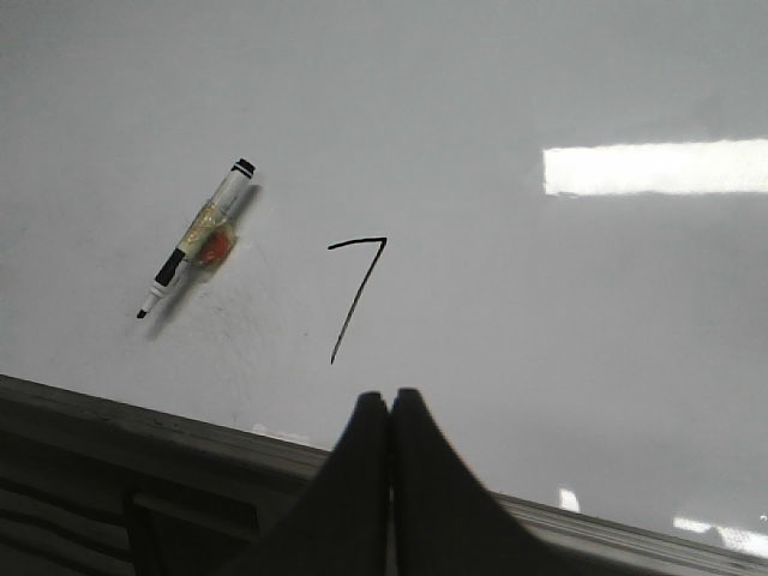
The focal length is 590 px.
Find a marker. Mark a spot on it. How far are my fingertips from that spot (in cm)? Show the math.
Where the fingertips would meet: pixel (392, 435), depth ≈ 11.7 cm
Marker: pixel (214, 213), depth ≈ 42.8 cm
Forward = object depth − fingertip depth = 42.8 − 11.7 = 31.1 cm
Right of the fingertips ≈ -12.7 cm
Down from the fingertips ≈ -7.7 cm
Straight-line distance = √(forward² + right² + down²) = √(31.1² + (-12.7)² + (-7.7)²) = 34.5 cm
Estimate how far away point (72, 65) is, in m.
0.602
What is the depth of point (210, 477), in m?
0.436
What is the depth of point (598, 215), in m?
0.344
